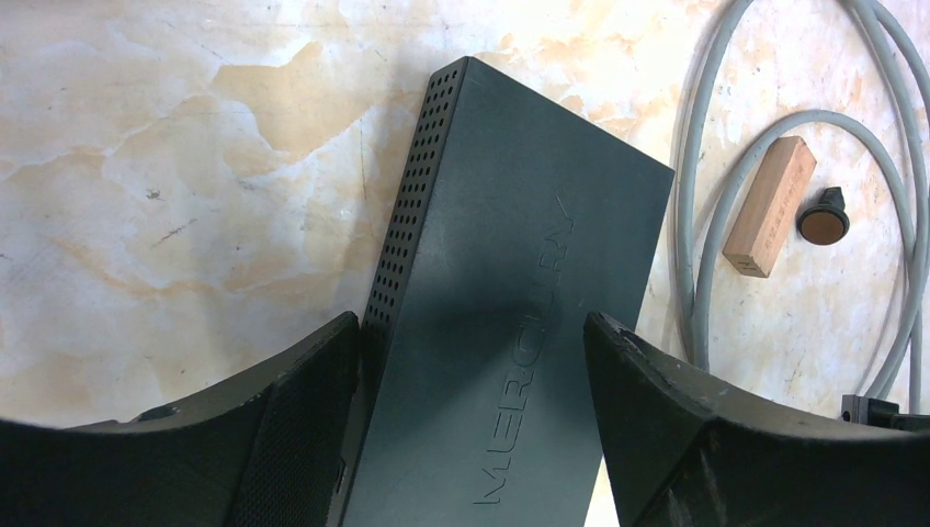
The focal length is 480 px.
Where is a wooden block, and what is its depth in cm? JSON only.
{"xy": [763, 224], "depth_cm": 24.3}
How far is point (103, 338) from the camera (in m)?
0.12
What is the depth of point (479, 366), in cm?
14.9
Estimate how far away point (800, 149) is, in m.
0.25
